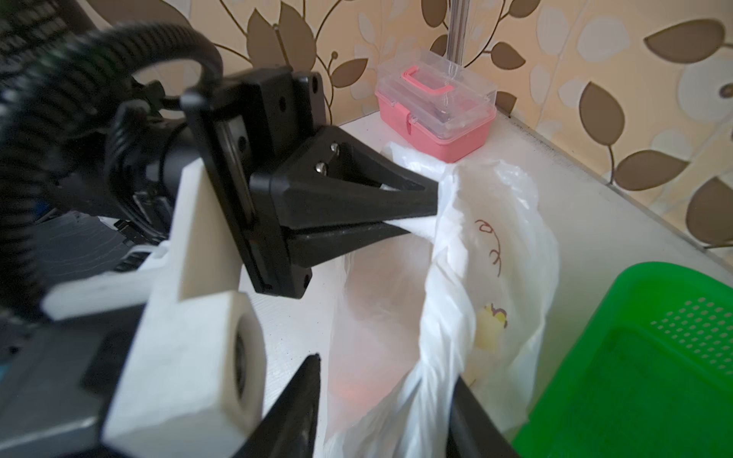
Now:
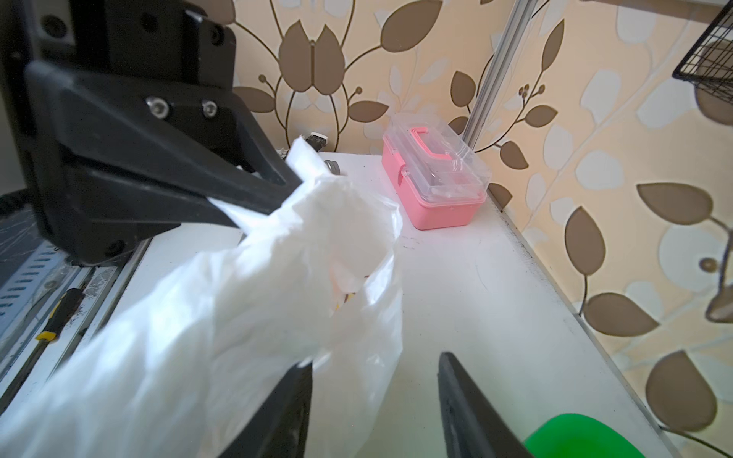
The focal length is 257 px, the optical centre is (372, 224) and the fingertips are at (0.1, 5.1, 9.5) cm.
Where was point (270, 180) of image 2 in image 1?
[405, 188]
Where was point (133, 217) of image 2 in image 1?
[332, 256]
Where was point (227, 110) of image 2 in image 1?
[343, 144]
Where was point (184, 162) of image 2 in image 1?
[368, 204]
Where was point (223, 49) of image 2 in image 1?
[318, 93]
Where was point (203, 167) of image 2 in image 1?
[380, 202]
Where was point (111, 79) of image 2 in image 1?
[295, 165]
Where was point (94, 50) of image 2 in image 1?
[259, 146]
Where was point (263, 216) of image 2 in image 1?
[430, 219]
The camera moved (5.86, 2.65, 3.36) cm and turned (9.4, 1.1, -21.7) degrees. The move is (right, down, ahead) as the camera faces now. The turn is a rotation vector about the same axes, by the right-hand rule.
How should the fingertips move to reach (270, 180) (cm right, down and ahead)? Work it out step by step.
Same point in image 1: (405, 188)
Lens distortion: small
With the camera's turn undone = (405, 188) rotated by (-9.4, -1.1, 21.7) degrees = (403, 243)
Parallax in x = 403 − 270 = 133 px
Pixels from centre = 403 − 372 = 31 px
Depth = (focal length × move right − pixels from centre × move ahead) / parallax = (257 × 5.86 − 31 × 3.36) / 133 = (1506.02 − 104.16) / 133 = 1401.86 / 133 = 10.5 cm
Right of the camera = (x − centre x) × depth / focal length = (270 − 372) × 10.5 / 257 = -4.2 cm
Down from the camera = (y − centre y) × depth / focal length = (180 − 224) × 10.5 / 257 = -1.8 cm
From the fingertips = (right, down, depth) − fingertips = (-4.2, -1.8, 10.5) − (0.1, 5.1, 9.5) = (-4.3, -6.9, 1.0) cm
Between the fingers? no
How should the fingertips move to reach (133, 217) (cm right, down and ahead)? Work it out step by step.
Same point in image 1: (332, 256)
Lens distortion: small
With the camera's turn undone = (332, 256) rotated by (-9.4, -1.1, 21.7) degrees = (308, 280)
Parallax in x = 308 − 133 = 175 px
Pixels from centre = 308 − 372 = -64 px
Depth = (focal length × move right − pixels from centre × move ahead) / parallax = (257 × 5.86 − (-64) × 3.36) / 175 = (1506.02 − (-215.04)) / 175 = 1721.06 / 175 = 9.8 cm
Right of the camera = (x − centre x) × depth / focal length = (133 − 372) × 9.8 / 257 = -9.1 cm
Down from the camera = (y − centre y) × depth / focal length = (217 − 224) × 9.8 / 257 = -0.3 cm
From the fingertips = (right, down, depth) − fingertips = (-9.1, -0.3, 9.8) − (0.1, 5.1, 9.5) = (-9.2, -5.4, 0.3) cm
Between the fingers? no
